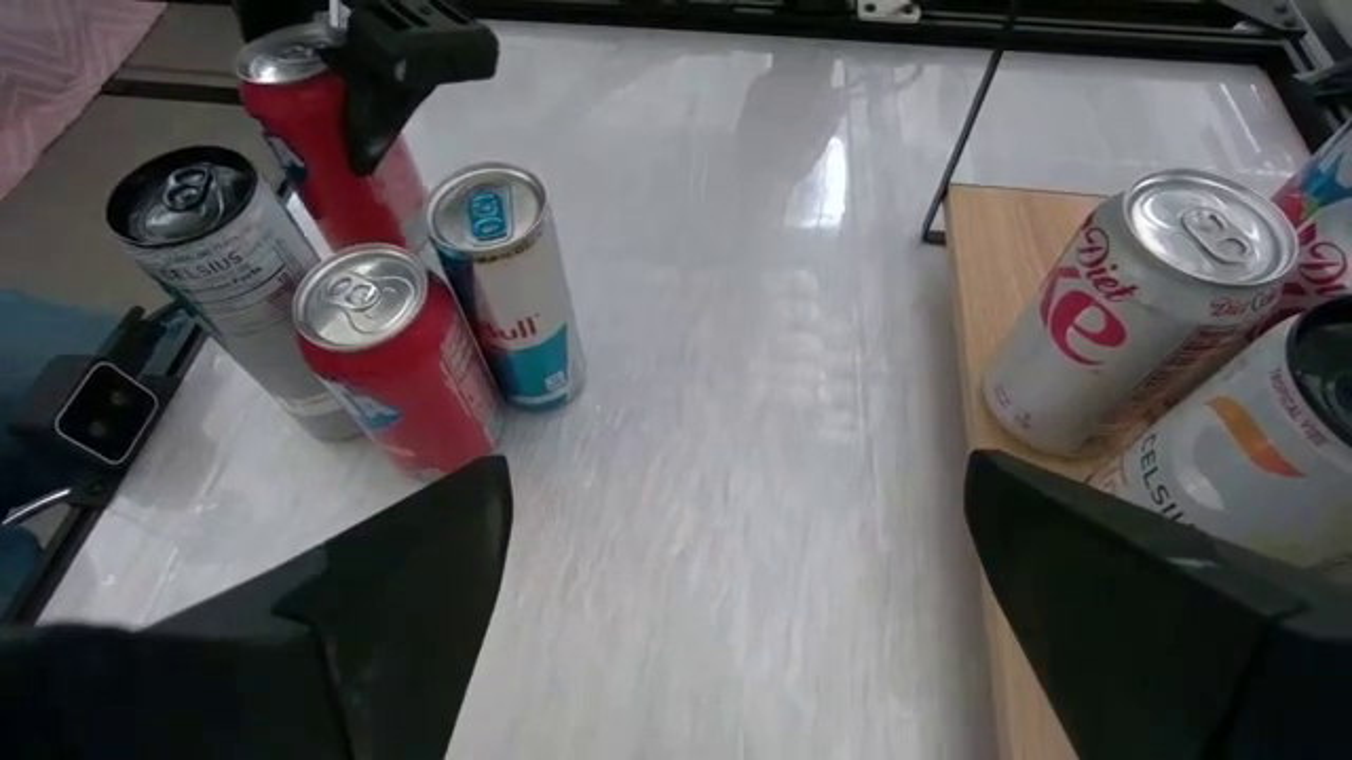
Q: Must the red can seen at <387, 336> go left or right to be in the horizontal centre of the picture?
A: Right.
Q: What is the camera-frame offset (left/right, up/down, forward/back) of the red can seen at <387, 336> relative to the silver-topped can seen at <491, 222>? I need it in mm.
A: Left 37mm, then down 48mm, then back 15mm.
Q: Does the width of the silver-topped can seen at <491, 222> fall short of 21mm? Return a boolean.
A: False
